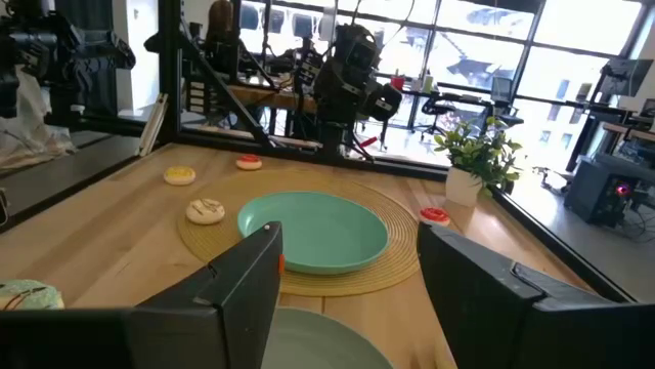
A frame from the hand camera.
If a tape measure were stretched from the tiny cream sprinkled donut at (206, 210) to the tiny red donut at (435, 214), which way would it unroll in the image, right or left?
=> right
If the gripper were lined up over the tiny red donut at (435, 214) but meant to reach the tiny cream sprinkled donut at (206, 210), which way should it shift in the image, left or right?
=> left
